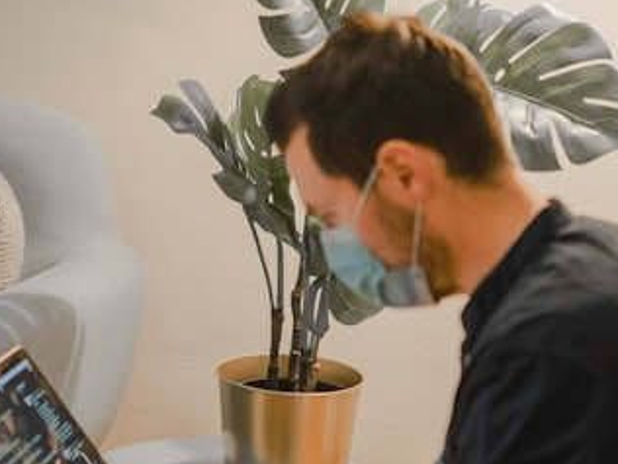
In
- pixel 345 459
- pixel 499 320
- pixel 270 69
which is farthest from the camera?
pixel 270 69

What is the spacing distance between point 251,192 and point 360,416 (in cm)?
81

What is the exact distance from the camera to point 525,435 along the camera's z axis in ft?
3.99

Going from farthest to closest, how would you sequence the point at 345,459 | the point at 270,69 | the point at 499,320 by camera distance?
1. the point at 270,69
2. the point at 345,459
3. the point at 499,320

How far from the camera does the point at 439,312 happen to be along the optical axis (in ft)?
9.47

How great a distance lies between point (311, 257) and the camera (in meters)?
2.22

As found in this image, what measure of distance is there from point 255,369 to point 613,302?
1145mm

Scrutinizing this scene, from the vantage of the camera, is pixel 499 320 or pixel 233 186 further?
pixel 233 186

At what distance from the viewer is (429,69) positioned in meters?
1.35

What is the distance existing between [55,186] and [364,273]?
1.40 meters

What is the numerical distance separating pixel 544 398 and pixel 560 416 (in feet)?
0.05

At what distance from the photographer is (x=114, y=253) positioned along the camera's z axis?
2.78m

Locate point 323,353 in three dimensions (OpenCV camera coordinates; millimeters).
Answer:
(22, 208, 2889)

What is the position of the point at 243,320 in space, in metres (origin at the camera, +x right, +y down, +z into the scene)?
(-0.12, 0.16, 2.96)

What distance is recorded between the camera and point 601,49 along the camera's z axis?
6.89ft

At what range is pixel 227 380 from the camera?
7.23ft

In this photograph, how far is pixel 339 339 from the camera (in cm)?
291

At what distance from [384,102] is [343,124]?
0.04 meters

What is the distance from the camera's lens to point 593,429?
1211 mm

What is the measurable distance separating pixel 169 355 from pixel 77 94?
19.8 inches

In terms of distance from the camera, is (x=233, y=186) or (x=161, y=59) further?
(x=161, y=59)

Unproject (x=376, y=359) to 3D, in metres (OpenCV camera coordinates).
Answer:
(0.11, 0.22, 2.91)

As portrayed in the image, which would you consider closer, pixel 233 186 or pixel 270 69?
pixel 233 186
